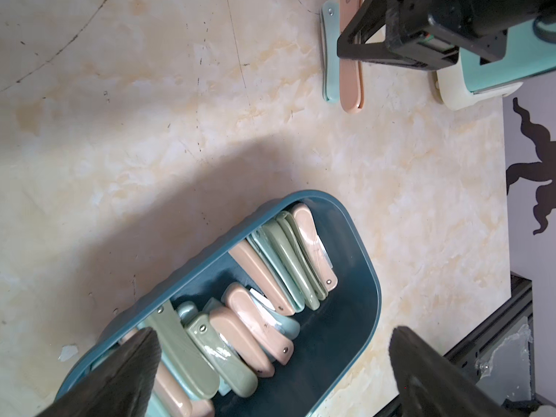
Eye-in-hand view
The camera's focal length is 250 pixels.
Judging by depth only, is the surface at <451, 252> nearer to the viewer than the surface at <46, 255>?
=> no
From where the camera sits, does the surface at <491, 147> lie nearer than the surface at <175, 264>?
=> no
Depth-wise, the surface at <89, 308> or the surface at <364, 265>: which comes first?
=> The surface at <89, 308>, I think.
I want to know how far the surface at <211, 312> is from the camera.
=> Approximately 21.3 cm.
